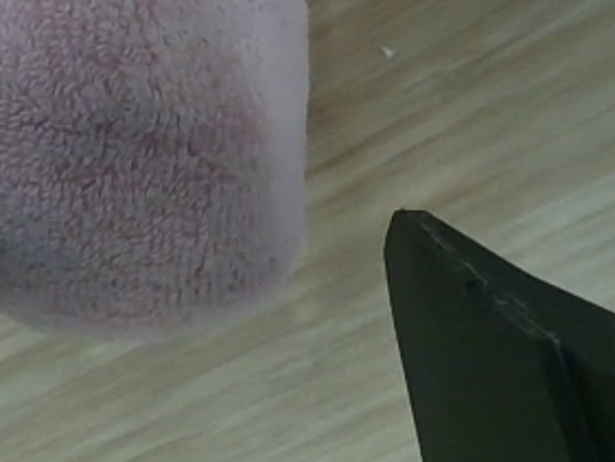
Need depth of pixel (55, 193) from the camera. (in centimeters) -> Approx. 12.8 cm
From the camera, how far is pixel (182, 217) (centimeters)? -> Approx. 13.1 cm
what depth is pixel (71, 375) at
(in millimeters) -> Approx. 192 mm
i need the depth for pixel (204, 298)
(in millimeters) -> Approx. 138 mm
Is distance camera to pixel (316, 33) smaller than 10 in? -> Yes
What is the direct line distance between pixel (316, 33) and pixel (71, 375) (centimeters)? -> Approx. 9.3 cm
